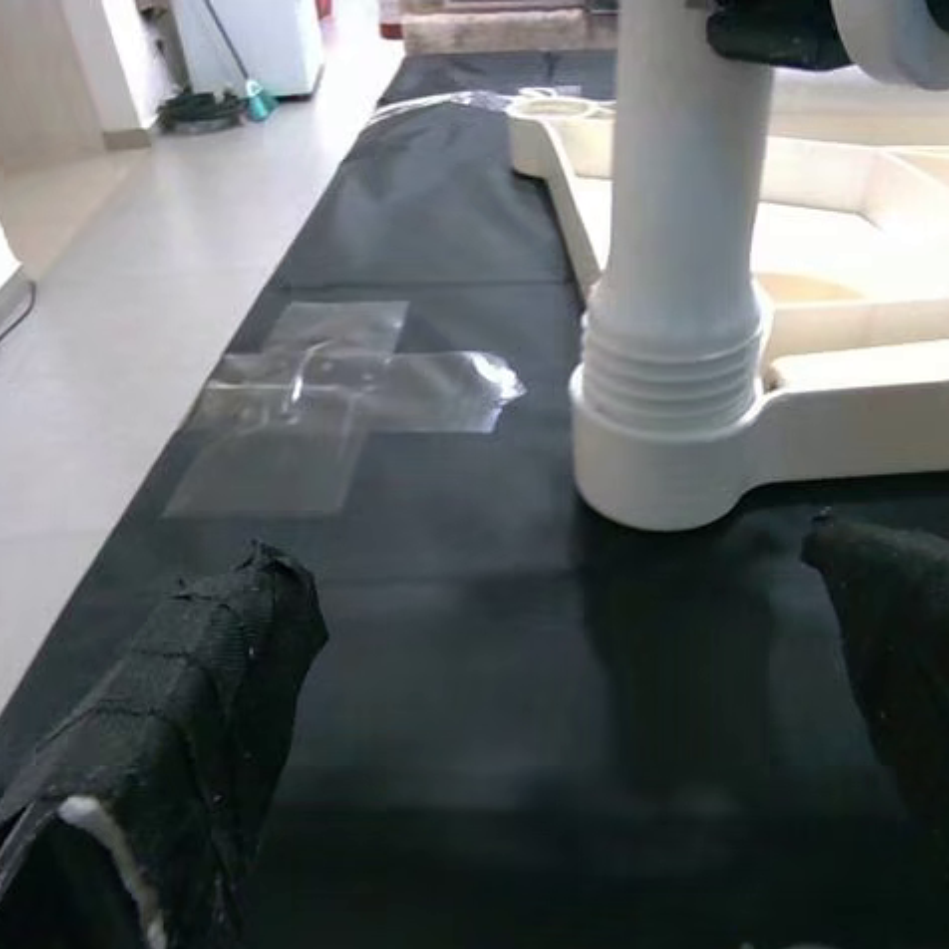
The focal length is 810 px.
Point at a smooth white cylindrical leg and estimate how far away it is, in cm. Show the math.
Position in the image: (666, 377)
Opposite edges: (648, 526), (710, 48)
Apparent size = √((710 - 648)² + (526 - 48)²) = 482 px
True size ≈ 13.7 cm
Distance = focal length × true size / apparent size = 810 × 13.7 / 482 = 23.0 cm
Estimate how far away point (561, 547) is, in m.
0.263
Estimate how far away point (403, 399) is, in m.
0.336
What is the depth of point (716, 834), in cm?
18.9
